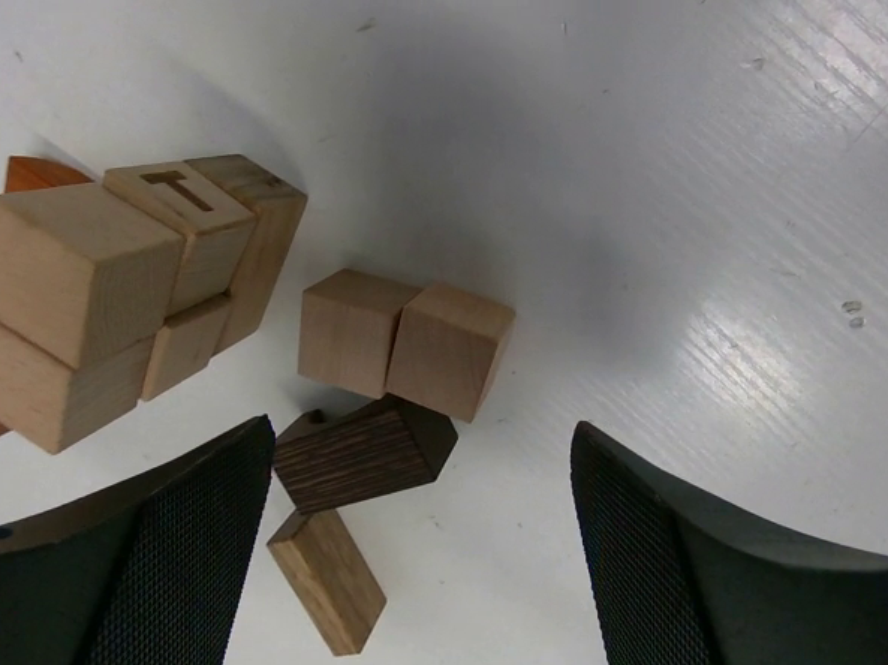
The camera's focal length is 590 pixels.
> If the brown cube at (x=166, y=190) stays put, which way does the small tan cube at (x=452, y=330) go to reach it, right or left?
left
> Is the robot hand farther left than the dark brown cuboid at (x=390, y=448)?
no
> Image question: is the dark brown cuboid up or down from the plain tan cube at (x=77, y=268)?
down
